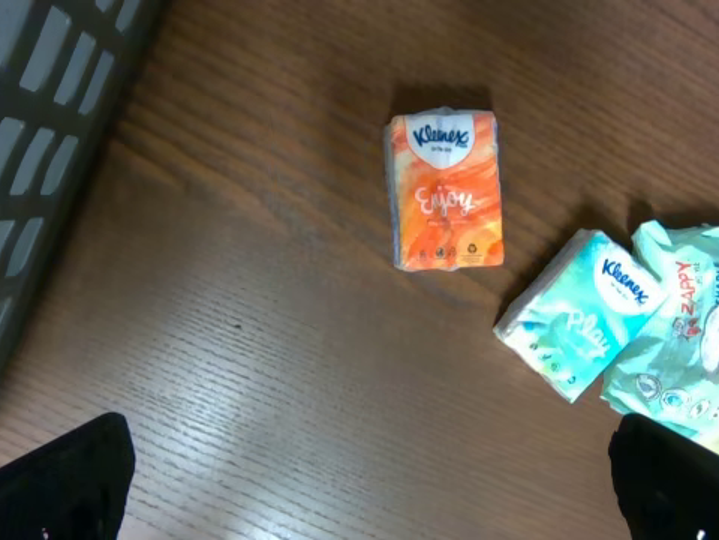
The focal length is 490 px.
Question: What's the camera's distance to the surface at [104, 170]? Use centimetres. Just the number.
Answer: 24.7

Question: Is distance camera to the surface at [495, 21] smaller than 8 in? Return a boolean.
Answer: False

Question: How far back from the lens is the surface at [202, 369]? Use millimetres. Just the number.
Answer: 260

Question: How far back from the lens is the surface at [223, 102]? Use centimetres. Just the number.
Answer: 24.8

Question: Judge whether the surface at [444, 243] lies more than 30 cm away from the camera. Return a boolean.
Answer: False

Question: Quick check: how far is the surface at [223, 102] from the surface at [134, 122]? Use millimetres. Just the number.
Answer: 46

